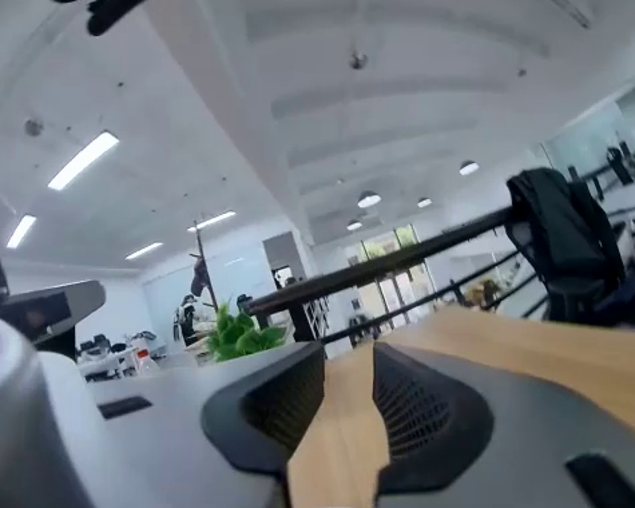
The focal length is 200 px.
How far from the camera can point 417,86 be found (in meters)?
2.600

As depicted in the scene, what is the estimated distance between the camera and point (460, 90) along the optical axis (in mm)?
2699

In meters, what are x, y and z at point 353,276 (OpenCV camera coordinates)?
(0.129, 0.080, 0.714)

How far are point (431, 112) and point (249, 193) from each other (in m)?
4.706

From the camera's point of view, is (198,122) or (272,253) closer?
(198,122)

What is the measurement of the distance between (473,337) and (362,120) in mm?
4140

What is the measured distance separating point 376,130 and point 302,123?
66.29 inches

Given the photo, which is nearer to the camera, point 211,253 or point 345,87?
point 345,87

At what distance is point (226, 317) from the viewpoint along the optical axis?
444 mm

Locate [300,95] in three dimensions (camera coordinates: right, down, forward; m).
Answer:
(-0.319, -2.306, 2.494)

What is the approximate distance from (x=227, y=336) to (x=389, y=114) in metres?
4.412

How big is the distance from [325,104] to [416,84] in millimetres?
1670

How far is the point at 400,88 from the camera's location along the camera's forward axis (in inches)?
104.17

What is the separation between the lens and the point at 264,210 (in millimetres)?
5138

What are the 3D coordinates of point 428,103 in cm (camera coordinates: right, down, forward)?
(215.9, -306.0, 307.4)

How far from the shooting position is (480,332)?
370 mm

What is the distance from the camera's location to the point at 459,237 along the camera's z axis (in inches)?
27.62

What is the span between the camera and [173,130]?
232.2cm

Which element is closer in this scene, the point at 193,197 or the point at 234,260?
the point at 193,197

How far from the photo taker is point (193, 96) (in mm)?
1950

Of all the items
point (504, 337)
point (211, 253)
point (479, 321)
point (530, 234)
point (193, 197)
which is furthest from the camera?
point (211, 253)

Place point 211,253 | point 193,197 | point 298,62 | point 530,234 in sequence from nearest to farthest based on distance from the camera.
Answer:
point 530,234, point 298,62, point 193,197, point 211,253

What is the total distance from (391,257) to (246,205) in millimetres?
4982
